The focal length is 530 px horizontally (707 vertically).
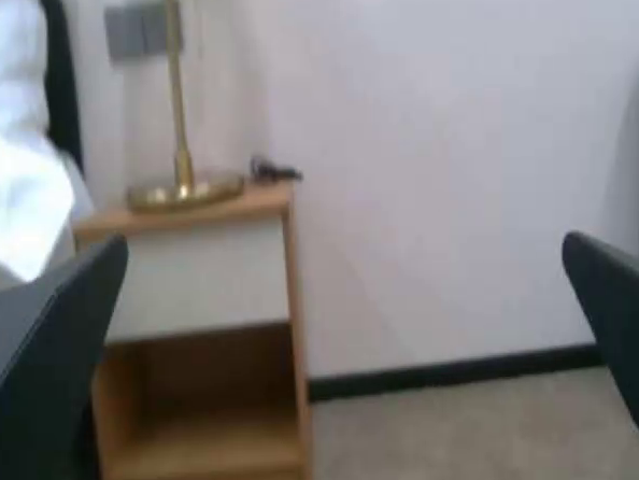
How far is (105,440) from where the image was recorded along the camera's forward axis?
0.98 m

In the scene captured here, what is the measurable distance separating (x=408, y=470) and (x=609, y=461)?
377 mm

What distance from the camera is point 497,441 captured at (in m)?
1.11

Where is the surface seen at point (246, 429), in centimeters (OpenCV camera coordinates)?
(-15.2, 29.8, 109.9)

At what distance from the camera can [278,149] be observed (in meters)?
1.23

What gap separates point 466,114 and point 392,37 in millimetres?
218

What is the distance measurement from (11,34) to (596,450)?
1.31m

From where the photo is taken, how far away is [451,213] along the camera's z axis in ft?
4.15

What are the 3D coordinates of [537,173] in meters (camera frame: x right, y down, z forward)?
(0.511, -0.117, 1.257)

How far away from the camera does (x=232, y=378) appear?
1.25 metres

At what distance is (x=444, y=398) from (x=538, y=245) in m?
0.35

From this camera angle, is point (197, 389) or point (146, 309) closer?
point (146, 309)

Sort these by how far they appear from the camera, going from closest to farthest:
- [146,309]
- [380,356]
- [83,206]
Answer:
[146,309]
[83,206]
[380,356]

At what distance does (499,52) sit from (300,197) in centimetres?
51.7

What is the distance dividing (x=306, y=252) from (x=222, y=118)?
0.31 m

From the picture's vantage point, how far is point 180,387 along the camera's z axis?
1254 mm

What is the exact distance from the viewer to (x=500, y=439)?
110.7cm

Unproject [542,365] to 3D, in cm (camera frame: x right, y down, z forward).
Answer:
(55.1, 23.3, 132.3)

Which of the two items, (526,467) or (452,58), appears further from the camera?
(452,58)

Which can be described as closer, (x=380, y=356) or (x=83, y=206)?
(x=83, y=206)

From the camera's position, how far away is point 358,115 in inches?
48.27

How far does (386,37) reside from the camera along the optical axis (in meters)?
1.20

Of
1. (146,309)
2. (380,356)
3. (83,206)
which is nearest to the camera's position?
(146,309)
